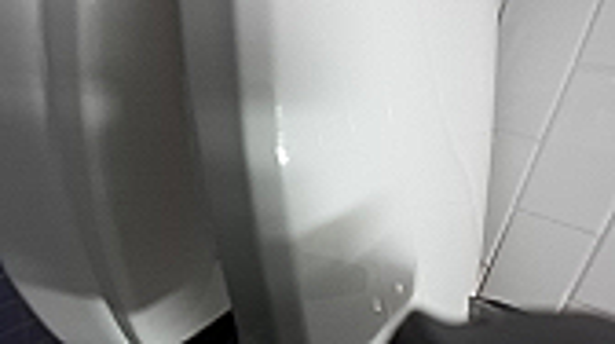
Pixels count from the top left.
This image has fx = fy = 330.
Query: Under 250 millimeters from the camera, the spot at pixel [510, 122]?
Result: no
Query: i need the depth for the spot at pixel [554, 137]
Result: 340 millimeters
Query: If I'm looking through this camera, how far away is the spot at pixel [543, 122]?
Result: 344 millimeters
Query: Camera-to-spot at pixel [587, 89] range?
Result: 322 millimeters
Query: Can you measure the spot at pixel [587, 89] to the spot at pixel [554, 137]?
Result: 52 millimeters
